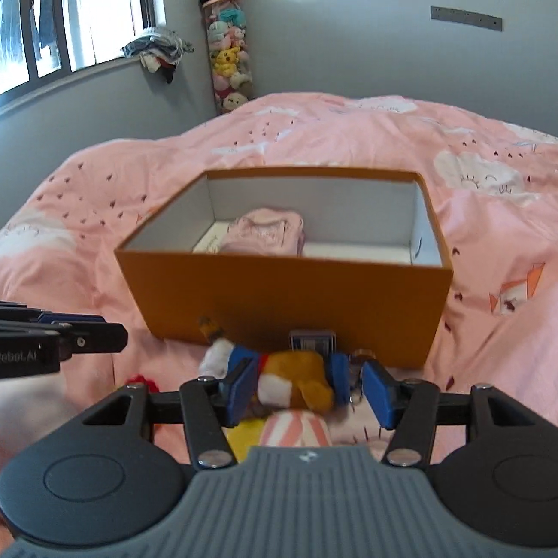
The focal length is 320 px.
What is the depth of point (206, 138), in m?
0.80
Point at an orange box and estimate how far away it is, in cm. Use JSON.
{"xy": [290, 296], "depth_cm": 25.8}
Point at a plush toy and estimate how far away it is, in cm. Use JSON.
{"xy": [294, 380], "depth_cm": 23.4}
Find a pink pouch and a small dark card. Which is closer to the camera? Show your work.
Pink pouch: pixel (266, 234), depth: about 38.8 cm
Small dark card: pixel (311, 341), depth: about 27.6 cm
Compare the depths: 27.6 < 38.8
Answer: small dark card
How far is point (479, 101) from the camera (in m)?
1.44
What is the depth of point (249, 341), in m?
0.30
